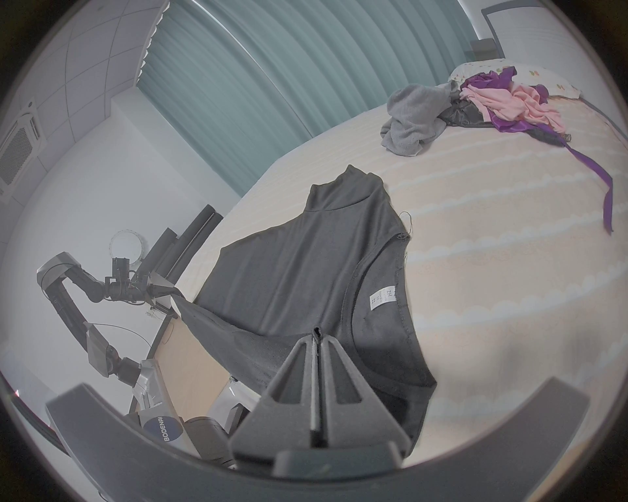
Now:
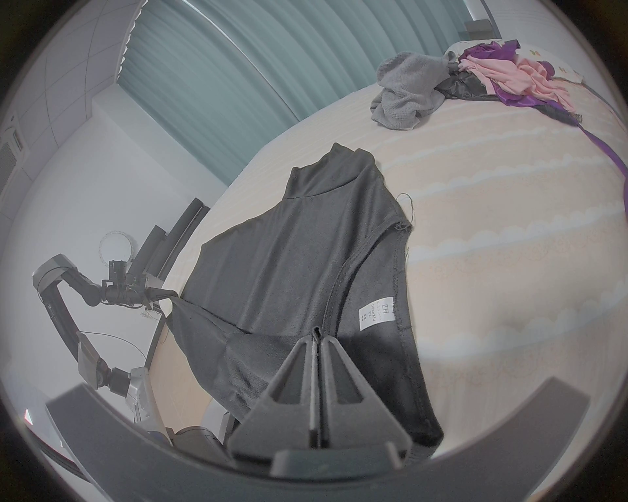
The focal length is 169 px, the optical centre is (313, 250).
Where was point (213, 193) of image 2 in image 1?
[226, 202]
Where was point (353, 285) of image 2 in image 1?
[365, 279]
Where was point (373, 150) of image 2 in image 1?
[382, 174]
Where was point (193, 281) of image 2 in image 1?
[212, 281]
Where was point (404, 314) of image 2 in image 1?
[403, 297]
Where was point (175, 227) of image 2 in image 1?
[187, 231]
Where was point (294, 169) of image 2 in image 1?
[313, 186]
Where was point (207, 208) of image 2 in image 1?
[219, 215]
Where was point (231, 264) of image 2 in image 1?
[255, 266]
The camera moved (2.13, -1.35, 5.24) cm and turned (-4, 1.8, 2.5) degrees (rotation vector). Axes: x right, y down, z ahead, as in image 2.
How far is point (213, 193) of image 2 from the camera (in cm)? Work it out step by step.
In image 1: (226, 202)
Lens distortion: too large to triangulate
Estimated depth ~ 221.8 cm
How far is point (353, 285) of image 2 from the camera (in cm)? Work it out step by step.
In image 1: (365, 279)
Lens distortion: small
Corrected for the turn = (365, 279) rotated by (4, -1.8, -2.5) degrees = (360, 265)
Parallax in y = 265 - 285 = -20 px
Pixels from centre = 265 - 250 = 15 px
Depth = (focal length * move down - pixels from centre * move ahead) / parallax = (169 * (-1.35) - 15 * 5.24) / (-20) = (-228.15 - 78.6) / (-20) = -306.75 / (-20) = 15.3 cm
